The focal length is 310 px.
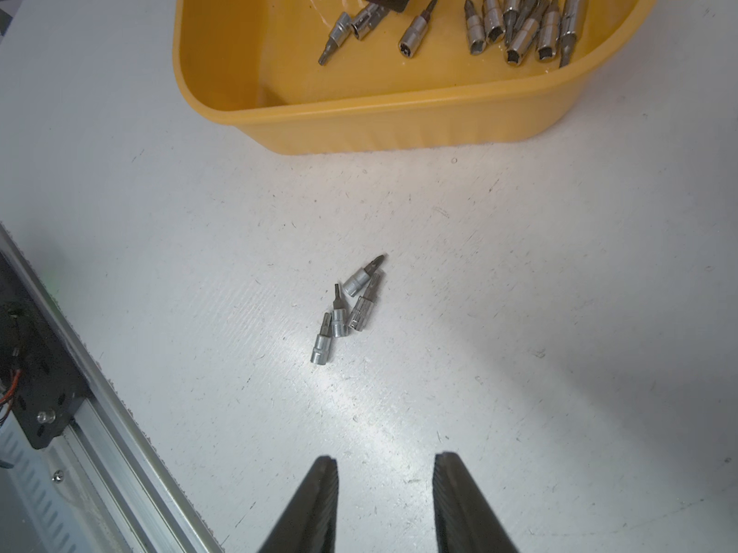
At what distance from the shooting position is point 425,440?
185 millimetres

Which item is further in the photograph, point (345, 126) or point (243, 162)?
point (243, 162)

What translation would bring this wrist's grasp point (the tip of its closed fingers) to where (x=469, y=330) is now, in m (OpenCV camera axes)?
(0.059, -0.023, 0.094)

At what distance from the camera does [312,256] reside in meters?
0.215

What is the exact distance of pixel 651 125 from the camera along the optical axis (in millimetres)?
178

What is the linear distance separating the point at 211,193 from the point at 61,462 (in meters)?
0.253

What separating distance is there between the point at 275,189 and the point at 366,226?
0.250ft

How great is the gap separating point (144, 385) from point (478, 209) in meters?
0.278

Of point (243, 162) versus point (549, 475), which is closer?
point (549, 475)

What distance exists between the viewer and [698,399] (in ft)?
0.528

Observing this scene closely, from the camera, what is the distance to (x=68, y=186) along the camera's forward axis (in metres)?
0.280

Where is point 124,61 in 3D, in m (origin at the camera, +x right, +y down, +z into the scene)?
(-0.224, -0.184, 0.276)

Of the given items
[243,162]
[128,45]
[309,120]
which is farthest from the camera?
[128,45]

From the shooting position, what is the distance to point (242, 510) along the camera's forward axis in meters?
0.209

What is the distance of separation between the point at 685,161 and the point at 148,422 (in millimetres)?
384

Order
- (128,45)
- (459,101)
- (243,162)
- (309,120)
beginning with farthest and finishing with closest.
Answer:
(128,45) → (243,162) → (309,120) → (459,101)

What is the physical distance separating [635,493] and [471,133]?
194mm

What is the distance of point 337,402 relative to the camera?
0.200m

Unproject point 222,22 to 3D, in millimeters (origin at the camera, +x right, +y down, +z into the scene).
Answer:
(-104, -167, 217)

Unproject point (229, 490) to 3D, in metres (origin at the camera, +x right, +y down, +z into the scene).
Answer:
(-0.100, 0.142, 0.213)

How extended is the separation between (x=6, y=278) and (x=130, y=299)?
0.140m

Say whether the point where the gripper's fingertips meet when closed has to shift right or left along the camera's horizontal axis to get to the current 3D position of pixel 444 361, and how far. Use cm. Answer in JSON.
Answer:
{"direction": "right", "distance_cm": 4.5}

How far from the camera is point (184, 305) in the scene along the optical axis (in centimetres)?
23.6

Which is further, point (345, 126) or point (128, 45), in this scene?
point (128, 45)

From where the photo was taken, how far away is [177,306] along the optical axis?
237mm

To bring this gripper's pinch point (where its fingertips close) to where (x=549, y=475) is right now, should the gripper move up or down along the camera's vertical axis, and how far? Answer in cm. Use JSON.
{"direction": "down", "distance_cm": 4.7}

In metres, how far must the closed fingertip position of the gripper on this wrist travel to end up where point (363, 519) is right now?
0.129
